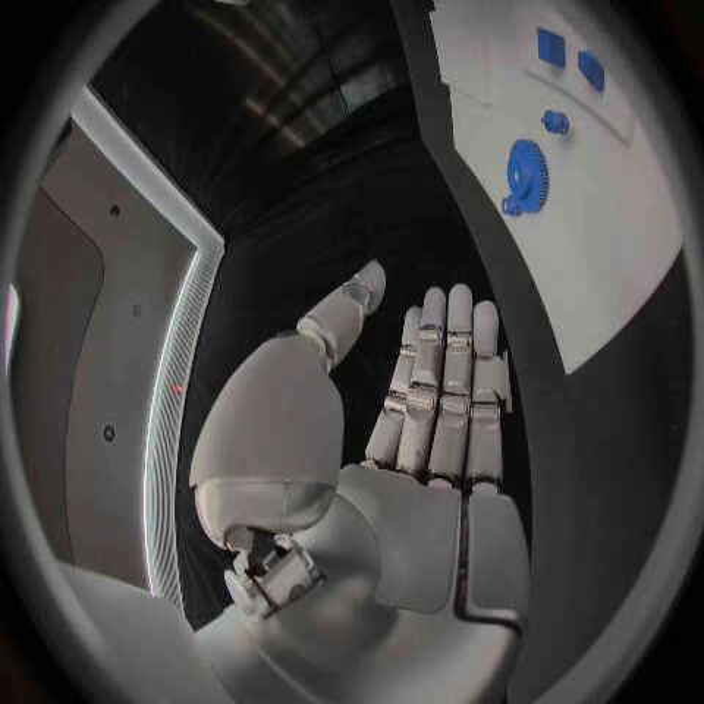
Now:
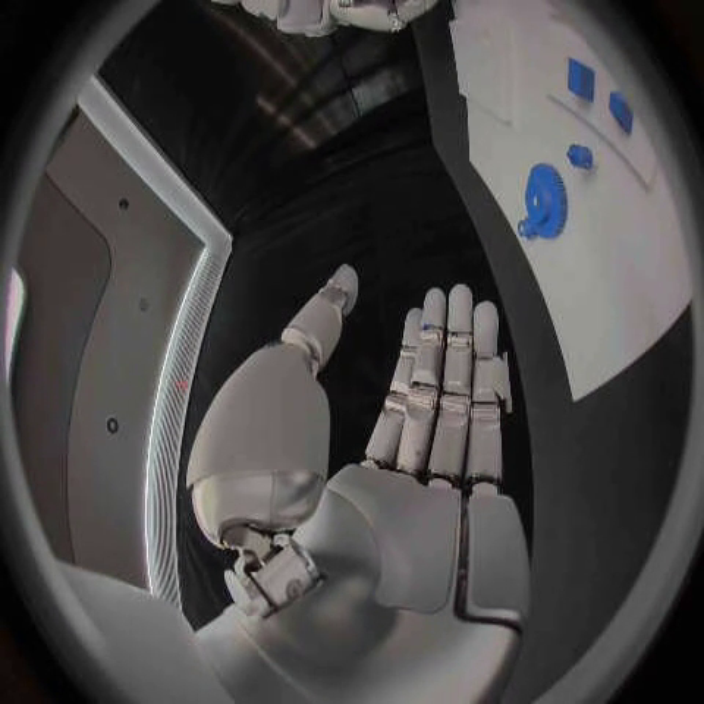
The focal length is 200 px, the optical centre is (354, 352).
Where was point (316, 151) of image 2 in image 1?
[305, 150]
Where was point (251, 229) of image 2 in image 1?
[243, 231]
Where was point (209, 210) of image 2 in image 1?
[200, 214]
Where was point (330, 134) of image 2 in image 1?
[319, 132]
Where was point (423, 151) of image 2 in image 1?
[412, 147]
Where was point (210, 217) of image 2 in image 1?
[201, 221]
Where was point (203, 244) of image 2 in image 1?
[194, 247]
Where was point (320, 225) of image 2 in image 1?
[311, 223]
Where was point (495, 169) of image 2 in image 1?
[479, 154]
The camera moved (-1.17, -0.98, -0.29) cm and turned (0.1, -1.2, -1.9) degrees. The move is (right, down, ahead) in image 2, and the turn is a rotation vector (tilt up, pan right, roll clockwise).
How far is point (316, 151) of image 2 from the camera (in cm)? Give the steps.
Match in image 1: (305, 150)
Lens distortion: too large to triangulate
Depth by eye ≈ 102.1 cm
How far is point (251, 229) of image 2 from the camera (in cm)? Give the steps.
Match in image 1: (243, 231)
Lens distortion: too large to triangulate
Depth by eye ≈ 142.4 cm
